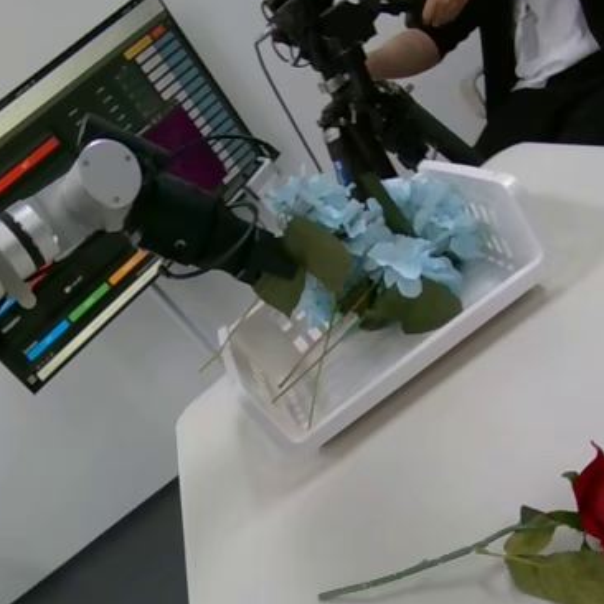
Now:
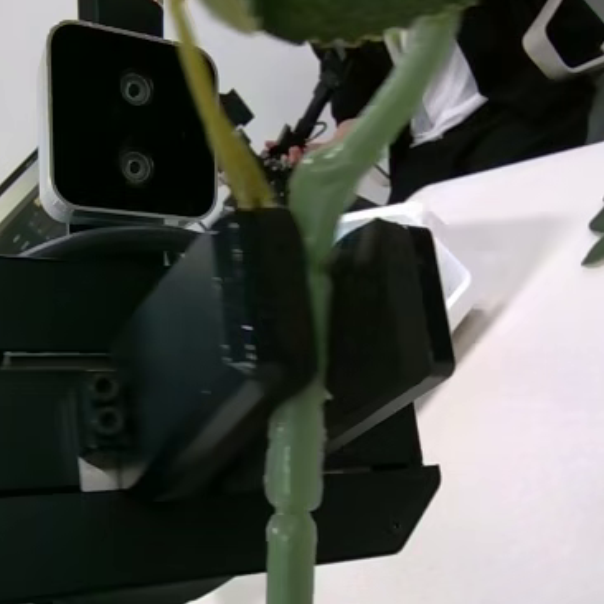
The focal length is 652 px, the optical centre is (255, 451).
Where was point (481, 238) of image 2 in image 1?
[561, 215]
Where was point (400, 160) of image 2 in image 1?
[498, 101]
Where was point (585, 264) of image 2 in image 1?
out of view
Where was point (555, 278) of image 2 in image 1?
out of view
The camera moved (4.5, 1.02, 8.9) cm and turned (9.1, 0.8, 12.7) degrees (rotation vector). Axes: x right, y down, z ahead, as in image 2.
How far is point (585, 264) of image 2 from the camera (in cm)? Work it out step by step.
Same point in image 1: out of view, so can't triangulate
Depth ~ 54.3 cm
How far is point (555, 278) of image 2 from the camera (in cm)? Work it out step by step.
Same point in image 1: out of view, so can't triangulate
Depth ~ 56.9 cm
